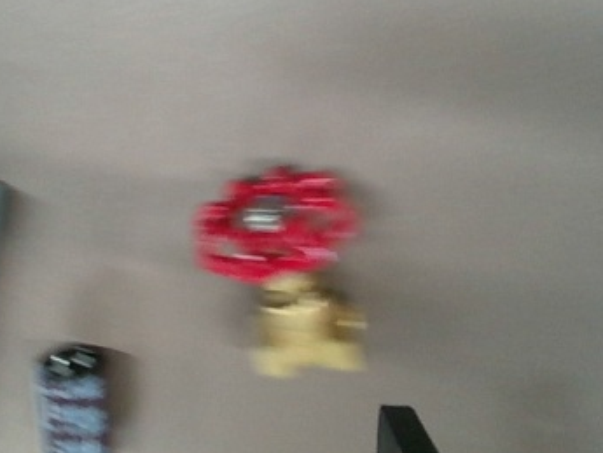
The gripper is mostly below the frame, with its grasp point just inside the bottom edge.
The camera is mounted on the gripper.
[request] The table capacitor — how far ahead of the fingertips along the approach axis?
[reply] 3.8 inches
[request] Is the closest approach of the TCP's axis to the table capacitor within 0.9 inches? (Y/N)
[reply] N
